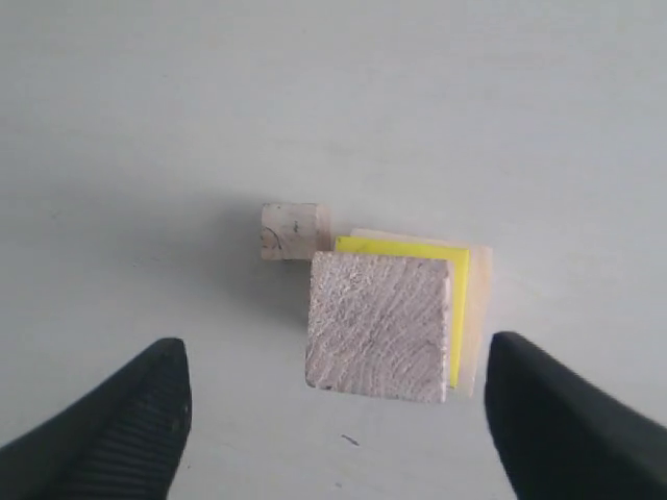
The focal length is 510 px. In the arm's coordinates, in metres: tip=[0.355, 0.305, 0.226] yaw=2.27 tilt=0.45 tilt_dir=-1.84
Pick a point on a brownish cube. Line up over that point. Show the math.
Brownish cube: at (381, 325)
Where the gripper would land: (377, 328)
Gap right in the image ≈ 0.001 m
Gap up in the image ≈ 0.001 m
Image right, in the arm's axes = (cos(yaw), sin(yaw)) = (cos(2.27), sin(2.27)) = (-0.644, 0.765)
Image up, in the arm's axes = (-sin(yaw), cos(yaw)) = (-0.765, -0.644)
Move = gap right × image right + gap up × image up = 0.001 × (-0.644, 0.765) + 0.001 × (-0.765, -0.644) = (-0.001, 0.000) m
New position = tip + move = (0.355, 0.305) + (-0.001, 0.000) = (0.354, 0.305) m
Length of the move = √((-0.001)² + 0.000²) = 0.001 m
Already lined up (within 0.02 m)? 0.001 < 0.02, so yes
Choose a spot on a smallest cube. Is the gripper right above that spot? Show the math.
Smallest cube: at (294, 229)
Where the gripper would land: (377, 328)
Gap right in the image ≈ -0.083 m
Gap up in the image ≈ 0.035 m
Image right, in the arm's axes = (cos(yaw), sin(yaw)) = (cos(2.27), sin(2.27)) = (-0.644, 0.765)
Image up, in the arm's axes = (-sin(yaw), cos(yaw)) = (-0.765, -0.644)
Move = gap right × image right + gap up × image up = -0.083 × (-0.644, 0.765) + 0.035 × (-0.765, -0.644) = (0.027, -0.086) m
New position = tip + move = (0.355, 0.305) + (0.027, -0.086) = (0.382, 0.219) m
Length of the move = √(0.027² + (-0.086)²) = 0.090 m
Lined up (within 0.02 m)? 0.090 ≥ 0.02, so no
